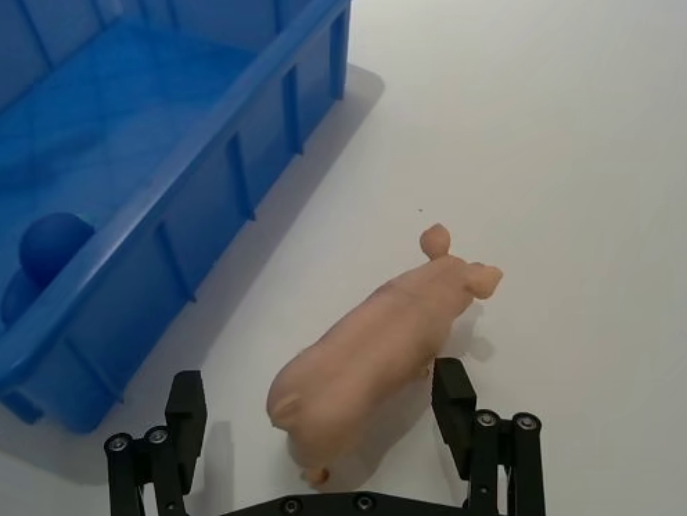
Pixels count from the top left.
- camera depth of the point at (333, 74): 276 mm.
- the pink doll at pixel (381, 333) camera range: 164 mm.
